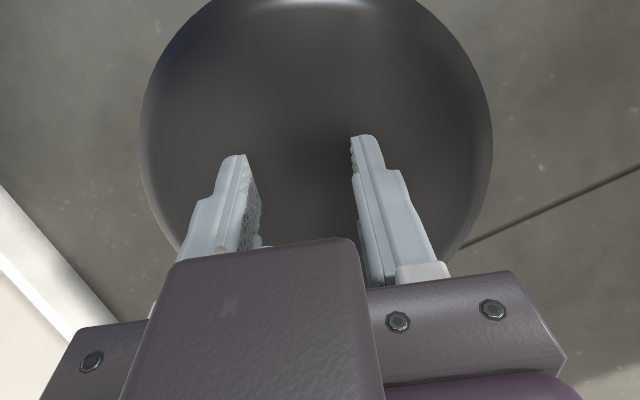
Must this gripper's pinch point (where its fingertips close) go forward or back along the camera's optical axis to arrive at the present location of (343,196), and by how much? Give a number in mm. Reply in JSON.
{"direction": "forward", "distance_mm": 64}

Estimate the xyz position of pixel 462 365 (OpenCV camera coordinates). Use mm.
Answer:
(24, 28, 59)

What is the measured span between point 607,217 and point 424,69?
0.620 meters

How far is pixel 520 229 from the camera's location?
0.638 metres

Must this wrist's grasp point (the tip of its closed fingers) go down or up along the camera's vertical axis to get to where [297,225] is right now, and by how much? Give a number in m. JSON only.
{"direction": "down", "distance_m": 0.029}

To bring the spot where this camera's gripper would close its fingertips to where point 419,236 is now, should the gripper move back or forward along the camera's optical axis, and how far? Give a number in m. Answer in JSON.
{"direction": "back", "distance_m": 0.061}

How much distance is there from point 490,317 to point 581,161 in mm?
675

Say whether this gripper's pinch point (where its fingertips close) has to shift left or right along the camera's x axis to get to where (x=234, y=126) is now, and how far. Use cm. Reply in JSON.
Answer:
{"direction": "left", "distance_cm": 4.4}

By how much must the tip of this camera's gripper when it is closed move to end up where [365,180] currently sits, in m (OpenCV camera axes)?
(0.023, 0.006, -0.036)

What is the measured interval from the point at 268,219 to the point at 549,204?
58.7cm

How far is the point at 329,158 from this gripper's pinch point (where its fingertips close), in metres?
0.059

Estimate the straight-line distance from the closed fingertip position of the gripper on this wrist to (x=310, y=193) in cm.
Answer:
6.4

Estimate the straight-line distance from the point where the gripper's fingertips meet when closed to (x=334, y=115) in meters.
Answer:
0.064

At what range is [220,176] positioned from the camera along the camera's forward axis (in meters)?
0.138

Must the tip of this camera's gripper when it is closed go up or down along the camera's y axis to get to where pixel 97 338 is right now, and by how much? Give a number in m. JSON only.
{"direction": "down", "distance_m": 0.042}

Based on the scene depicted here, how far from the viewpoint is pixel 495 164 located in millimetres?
602

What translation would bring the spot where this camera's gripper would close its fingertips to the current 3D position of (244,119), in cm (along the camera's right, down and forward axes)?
(-3.8, -3.6, 5.4)

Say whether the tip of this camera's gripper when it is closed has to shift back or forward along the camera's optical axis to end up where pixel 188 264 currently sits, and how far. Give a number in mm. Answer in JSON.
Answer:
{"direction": "back", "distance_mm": 101}

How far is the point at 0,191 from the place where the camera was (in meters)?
0.642

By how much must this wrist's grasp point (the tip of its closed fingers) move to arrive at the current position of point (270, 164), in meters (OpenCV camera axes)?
(-0.023, -0.009, 0.059)
